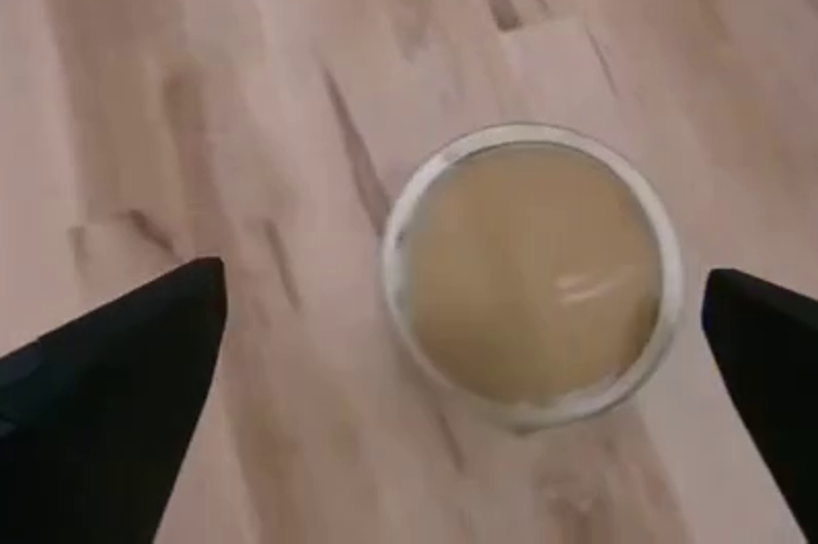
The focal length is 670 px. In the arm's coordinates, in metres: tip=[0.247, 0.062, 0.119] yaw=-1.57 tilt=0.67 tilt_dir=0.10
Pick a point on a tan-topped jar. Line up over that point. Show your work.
Tan-topped jar: pixel (533, 267)
Going straight down, the gripper lands at: (467, 305)
Offset right in the picture: about 0.013 m
Offset up in the picture: about 0.007 m
Picture right, in the arm's axes = (cos(yaw), sin(yaw)) = (cos(-1.57), sin(-1.57)) = (0.001, -1.000)
Picture up, in the arm's axes = (-sin(yaw), cos(yaw)) = (1.000, 0.001)
Move = offset right * picture right + offset up * picture up = 0.013 * (0.001, -1.000) + 0.007 * (1.000, 0.001) = (0.007, -0.013) m
New position = tip + move = (0.247, 0.062) + (0.007, -0.013) = (0.254, 0.049) m
Distance to move = sqrt(0.007^2 + (-0.013)^2) = 0.015 m
Already lined up (within 0.02 m)? 0.015 < 0.02, so yes
